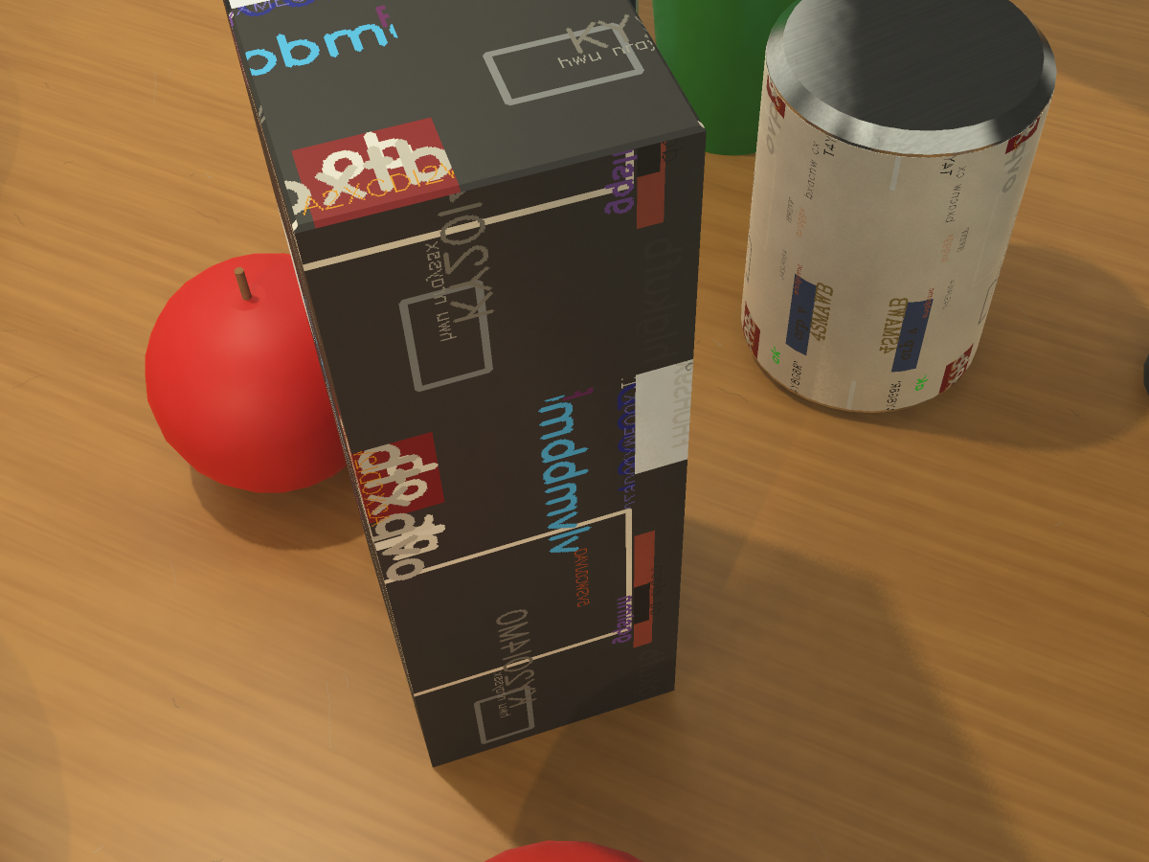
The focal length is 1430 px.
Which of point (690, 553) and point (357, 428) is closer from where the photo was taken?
point (357, 428)

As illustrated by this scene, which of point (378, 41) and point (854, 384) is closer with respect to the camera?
point (378, 41)

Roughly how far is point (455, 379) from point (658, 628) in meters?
0.120

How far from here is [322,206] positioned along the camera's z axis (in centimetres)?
21.7

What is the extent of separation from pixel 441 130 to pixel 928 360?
0.738ft

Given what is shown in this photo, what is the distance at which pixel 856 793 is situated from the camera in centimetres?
36.1

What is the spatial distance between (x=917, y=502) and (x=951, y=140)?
113mm

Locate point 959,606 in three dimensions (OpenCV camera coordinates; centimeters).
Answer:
(10.6, 4.8, 39.2)

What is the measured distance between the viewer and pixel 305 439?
38.4cm

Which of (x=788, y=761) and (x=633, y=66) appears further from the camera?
(x=788, y=761)

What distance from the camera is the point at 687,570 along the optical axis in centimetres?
40.2

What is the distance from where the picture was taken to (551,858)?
293 millimetres

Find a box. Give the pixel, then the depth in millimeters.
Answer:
(497,331), 246 millimeters

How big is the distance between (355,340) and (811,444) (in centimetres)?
21.9

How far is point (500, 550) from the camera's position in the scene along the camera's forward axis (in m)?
0.299

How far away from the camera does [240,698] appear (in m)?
0.382

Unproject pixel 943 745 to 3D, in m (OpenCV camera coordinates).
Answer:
(0.095, 0.081, 0.368)

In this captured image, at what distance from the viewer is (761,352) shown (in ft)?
1.430
